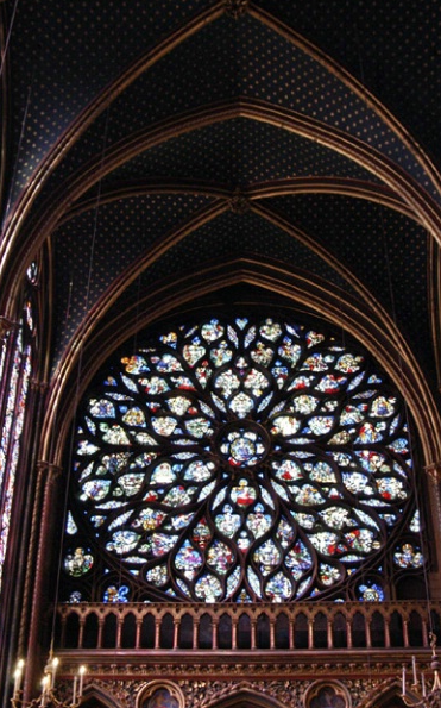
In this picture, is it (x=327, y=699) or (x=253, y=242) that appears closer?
(x=327, y=699)

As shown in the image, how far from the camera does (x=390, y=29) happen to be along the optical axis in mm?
17403

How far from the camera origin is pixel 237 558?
67.3 ft

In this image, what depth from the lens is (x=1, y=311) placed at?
16475mm

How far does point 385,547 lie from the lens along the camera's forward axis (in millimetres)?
20416

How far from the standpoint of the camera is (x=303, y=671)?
61.7 ft

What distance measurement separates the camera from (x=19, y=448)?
19.5 meters

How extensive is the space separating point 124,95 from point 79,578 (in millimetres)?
8393

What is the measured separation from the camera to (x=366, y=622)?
63.2 ft

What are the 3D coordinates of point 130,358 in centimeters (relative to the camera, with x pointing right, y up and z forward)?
(-182, -10, 2311)

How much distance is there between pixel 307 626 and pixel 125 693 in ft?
10.7

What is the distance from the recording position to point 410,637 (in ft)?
63.6

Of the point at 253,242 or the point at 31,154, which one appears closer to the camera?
the point at 31,154

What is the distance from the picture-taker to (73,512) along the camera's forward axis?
68.9 ft

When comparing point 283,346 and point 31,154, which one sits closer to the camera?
point 31,154

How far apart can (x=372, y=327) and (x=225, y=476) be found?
13.1 feet

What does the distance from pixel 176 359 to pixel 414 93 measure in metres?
7.82

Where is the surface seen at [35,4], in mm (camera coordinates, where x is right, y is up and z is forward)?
(-2714, 5114, 16827)

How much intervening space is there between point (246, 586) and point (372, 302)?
18.9 feet

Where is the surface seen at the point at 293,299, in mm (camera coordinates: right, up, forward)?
(1476, 1112, 23270)

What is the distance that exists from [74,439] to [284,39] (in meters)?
8.53
